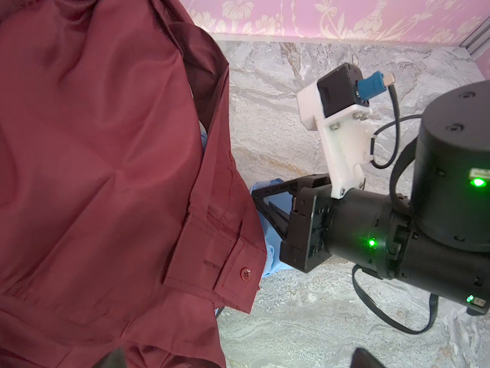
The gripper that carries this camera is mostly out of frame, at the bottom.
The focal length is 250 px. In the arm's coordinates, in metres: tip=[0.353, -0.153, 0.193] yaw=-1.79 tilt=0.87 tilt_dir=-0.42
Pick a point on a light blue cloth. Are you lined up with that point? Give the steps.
Light blue cloth: pixel (269, 255)
Going straight down, the gripper lands at: (199, 344)
Offset right in the image: about 0.073 m
Offset up in the image: about 0.080 m
Image right, in the arm's axes = (cos(yaw), sin(yaw)) = (cos(-1.79), sin(-1.79)) = (-0.217, -0.976)
Image up, in the arm's axes = (-sin(yaw), cos(yaw)) = (0.976, -0.217)
Move = offset right * image right + offset up * image up = 0.073 * (-0.217, -0.976) + 0.080 * (0.976, -0.217) = (0.062, -0.089) m
New position = tip + move = (0.353, -0.153) + (0.062, -0.089) = (0.415, -0.242) m
Distance to move = sqrt(0.062^2 + (-0.089)^2) = 0.108 m
Lined up (within 0.02 m)? 0.108 >= 0.02, so no
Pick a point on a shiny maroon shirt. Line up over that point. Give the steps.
Shiny maroon shirt: pixel (37, 193)
Going straight down, the gripper lands at: (199, 344)
Offset right in the image: about -0.101 m
Offset up in the image: about 0.078 m
Image right, in the arm's axes = (cos(yaw), sin(yaw)) = (cos(-1.79), sin(-1.79)) = (-0.217, -0.976)
Image up, in the arm's axes = (-sin(yaw), cos(yaw)) = (0.976, -0.217)
Move = offset right * image right + offset up * image up = -0.101 * (-0.217, -0.976) + 0.078 * (0.976, -0.217) = (0.098, 0.082) m
New position = tip + move = (0.353, -0.153) + (0.098, 0.082) = (0.451, -0.071) m
Distance to move = sqrt(0.098^2 + 0.082^2) = 0.128 m
Lined up already (within 0.02 m)? 0.128 >= 0.02, so no
